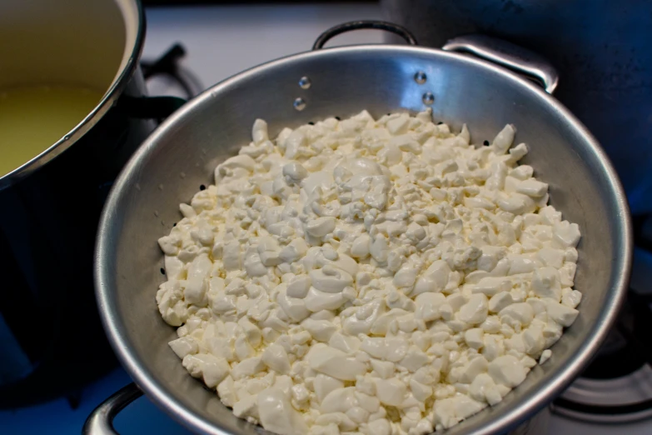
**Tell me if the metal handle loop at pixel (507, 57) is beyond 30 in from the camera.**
no

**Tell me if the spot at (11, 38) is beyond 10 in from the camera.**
yes

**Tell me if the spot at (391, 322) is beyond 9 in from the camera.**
yes

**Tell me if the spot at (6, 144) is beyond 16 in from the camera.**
yes

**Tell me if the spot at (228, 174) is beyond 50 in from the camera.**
no

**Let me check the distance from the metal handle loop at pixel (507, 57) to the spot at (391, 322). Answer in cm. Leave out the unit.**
22.0

